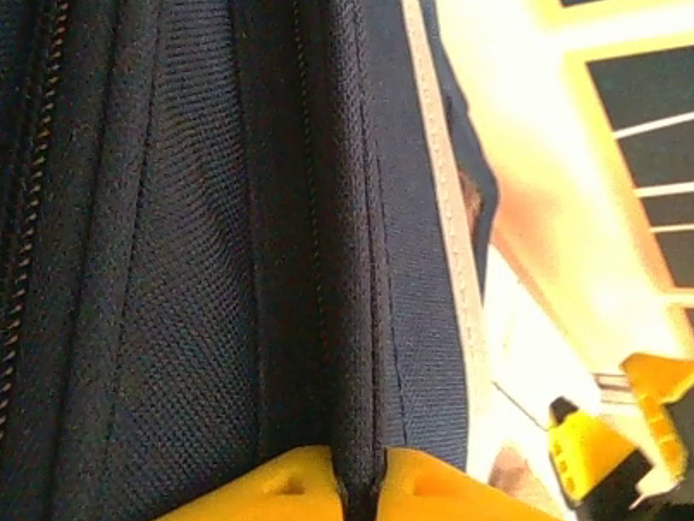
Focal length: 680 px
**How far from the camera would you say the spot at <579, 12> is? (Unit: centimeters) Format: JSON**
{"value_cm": 35.8}

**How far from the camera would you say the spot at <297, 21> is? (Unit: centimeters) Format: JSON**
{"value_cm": 10.1}

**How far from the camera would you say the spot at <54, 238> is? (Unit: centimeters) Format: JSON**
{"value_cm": 8.5}

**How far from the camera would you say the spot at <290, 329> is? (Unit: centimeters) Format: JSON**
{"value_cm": 9.8}

